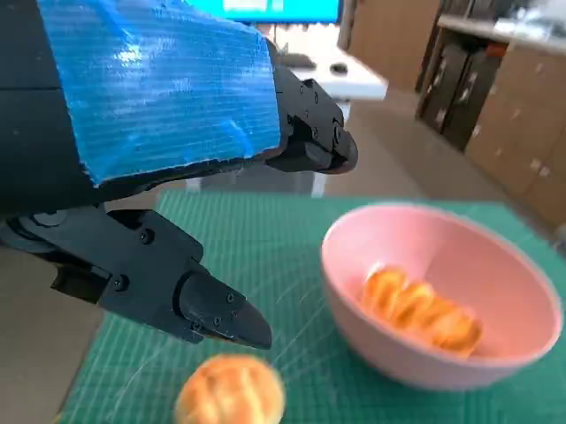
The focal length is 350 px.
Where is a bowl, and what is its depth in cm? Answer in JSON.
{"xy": [474, 268], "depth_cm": 34.9}
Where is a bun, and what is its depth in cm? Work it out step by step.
Location: (236, 389)
Edges: (182, 389), (283, 389)
Span in pixels = 283 - 182 = 101 px
True span: about 7.3 cm
Depth = focal length * true span / span in pixels = 350 * 7.3 / 101 = 25.3 cm
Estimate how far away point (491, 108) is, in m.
2.144
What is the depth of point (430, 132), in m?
2.718
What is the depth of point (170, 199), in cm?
51.8
